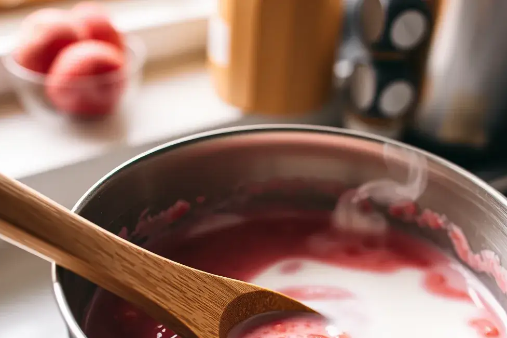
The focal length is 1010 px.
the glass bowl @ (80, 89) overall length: 115mm
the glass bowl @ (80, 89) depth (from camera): 912mm
